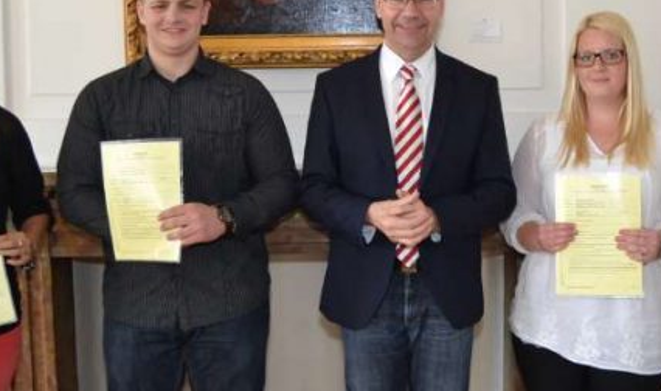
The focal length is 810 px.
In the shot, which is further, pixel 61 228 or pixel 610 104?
pixel 61 228

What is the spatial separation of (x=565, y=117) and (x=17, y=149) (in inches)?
62.7

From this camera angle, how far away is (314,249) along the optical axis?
2920 mm

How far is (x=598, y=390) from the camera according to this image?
7.39 ft

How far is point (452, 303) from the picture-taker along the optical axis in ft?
7.47

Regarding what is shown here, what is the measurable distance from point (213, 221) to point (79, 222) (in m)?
0.39

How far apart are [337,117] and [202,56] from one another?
0.43 meters

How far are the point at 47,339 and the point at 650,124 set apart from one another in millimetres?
2107

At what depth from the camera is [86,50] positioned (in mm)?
3361

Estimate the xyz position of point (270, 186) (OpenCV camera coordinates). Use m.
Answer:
(-0.17, -0.02, 2.28)

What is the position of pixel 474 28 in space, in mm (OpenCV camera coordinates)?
(594, -691, 3323)

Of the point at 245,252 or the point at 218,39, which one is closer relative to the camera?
the point at 245,252

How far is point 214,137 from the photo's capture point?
90.6 inches

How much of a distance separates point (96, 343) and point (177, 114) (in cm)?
153

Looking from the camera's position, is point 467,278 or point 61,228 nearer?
point 467,278

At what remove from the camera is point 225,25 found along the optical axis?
3298mm

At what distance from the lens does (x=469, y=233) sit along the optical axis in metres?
2.26

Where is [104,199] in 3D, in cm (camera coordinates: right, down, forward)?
(-63, 1, 229)

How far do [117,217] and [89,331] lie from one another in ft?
4.25

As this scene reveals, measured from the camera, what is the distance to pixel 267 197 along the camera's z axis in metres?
2.26

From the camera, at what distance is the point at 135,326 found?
2.30 meters
